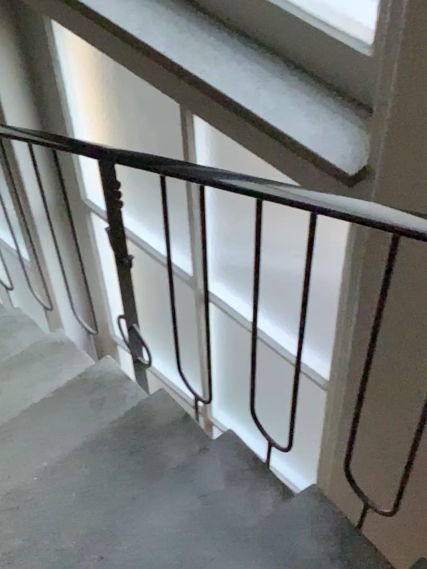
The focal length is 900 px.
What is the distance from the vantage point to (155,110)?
2888 mm

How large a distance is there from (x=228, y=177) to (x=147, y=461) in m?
0.82

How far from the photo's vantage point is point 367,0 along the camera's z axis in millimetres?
1823

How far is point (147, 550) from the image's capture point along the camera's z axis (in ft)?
6.79

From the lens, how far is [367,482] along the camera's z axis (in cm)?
245

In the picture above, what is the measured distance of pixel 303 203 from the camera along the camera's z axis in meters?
1.96

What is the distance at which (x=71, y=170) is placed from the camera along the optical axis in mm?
3197

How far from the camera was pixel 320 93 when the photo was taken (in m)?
2.05

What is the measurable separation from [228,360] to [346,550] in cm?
130

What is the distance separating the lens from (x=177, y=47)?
2.16m

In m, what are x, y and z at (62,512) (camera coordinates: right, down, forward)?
(-0.39, 0.59, 2.31)

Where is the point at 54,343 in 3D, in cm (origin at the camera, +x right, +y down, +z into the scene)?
(-57, 21, 327)

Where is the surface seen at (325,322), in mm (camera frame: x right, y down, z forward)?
(322, 108, 2571)

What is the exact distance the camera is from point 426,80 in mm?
1518

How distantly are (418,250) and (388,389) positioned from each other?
0.46 meters
